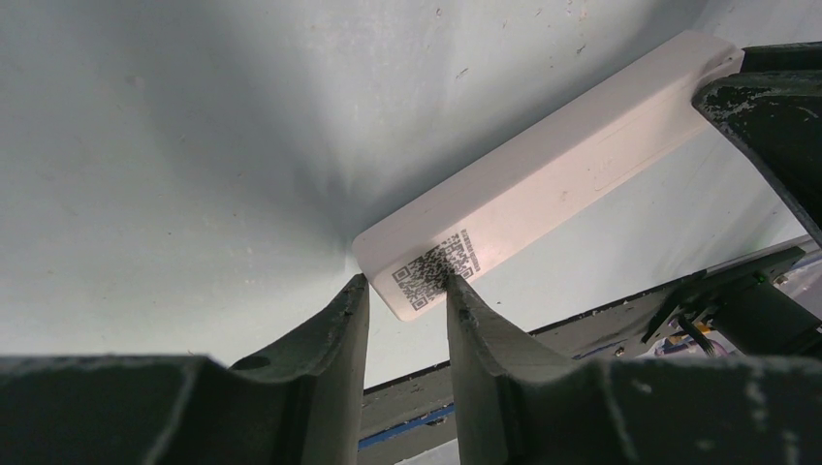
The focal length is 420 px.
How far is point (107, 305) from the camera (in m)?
0.121
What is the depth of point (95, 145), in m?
0.093
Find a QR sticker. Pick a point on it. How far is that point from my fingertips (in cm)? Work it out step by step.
Where the fingertips would meet: at (409, 286), depth ≈ 14.9 cm
QR sticker: at (421, 276), depth ≈ 14.1 cm
Forward = object depth - fingertip depth = 14.1 - 14.9 = -0.8 cm
Right of the fingertips ≈ 0.4 cm
Down from the fingertips ≈ -0.4 cm
Total distance = √(forward² + right² + down²) = √((-0.8)² + 0.4² + (-0.4)²) = 1.0 cm
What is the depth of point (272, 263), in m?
0.138
